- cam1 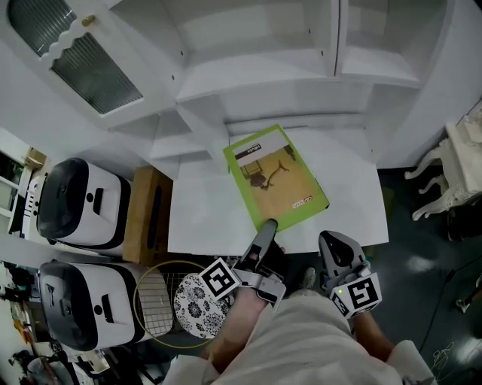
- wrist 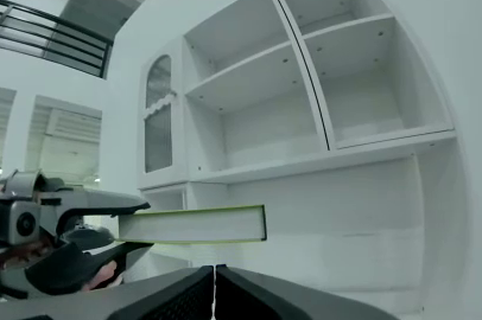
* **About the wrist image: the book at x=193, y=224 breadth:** 2.9 centimetres
